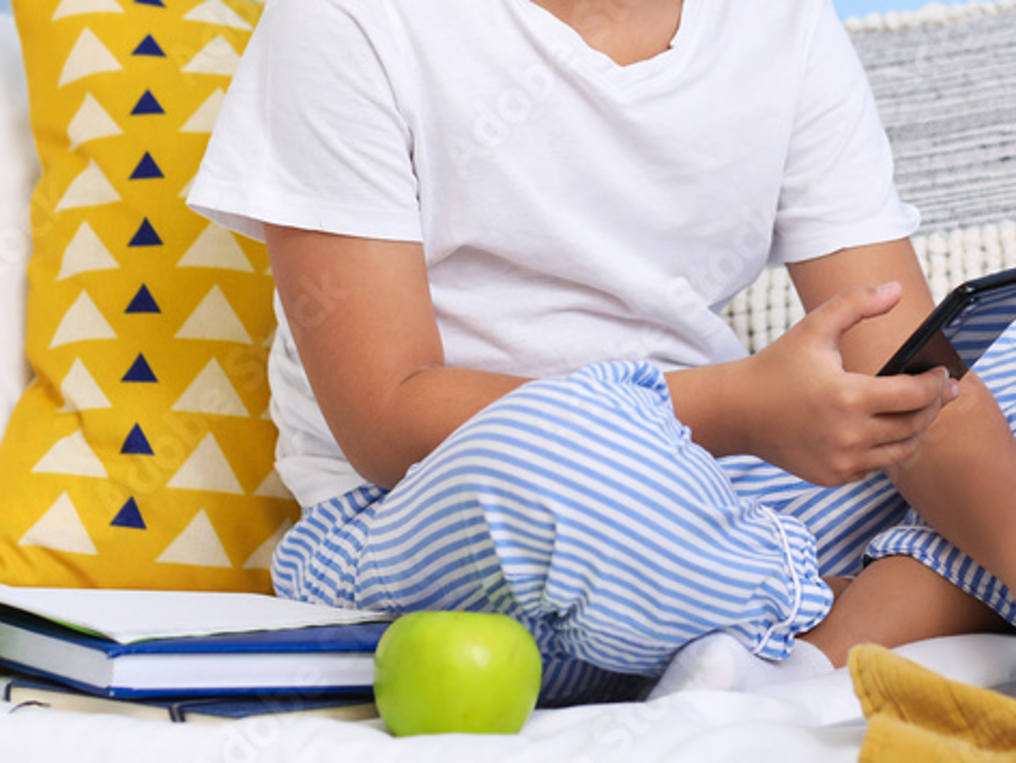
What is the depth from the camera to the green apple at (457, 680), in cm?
223.5
